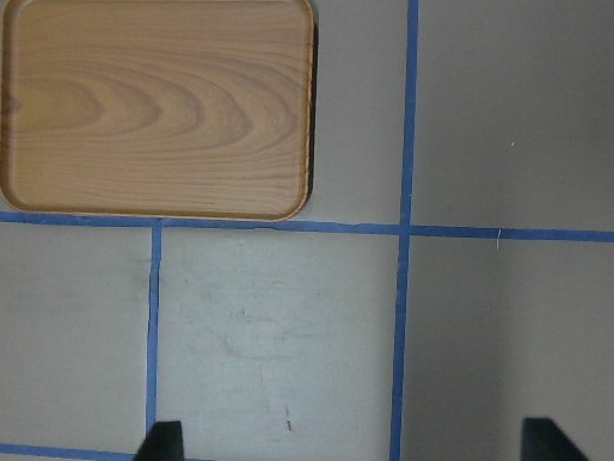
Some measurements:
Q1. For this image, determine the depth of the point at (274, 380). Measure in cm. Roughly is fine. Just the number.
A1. 54

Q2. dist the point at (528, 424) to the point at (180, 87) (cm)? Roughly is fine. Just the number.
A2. 47

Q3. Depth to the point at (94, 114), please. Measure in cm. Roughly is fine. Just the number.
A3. 54

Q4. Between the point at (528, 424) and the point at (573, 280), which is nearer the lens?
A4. point at (528, 424)

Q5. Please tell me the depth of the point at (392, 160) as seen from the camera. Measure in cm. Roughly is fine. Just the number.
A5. 52

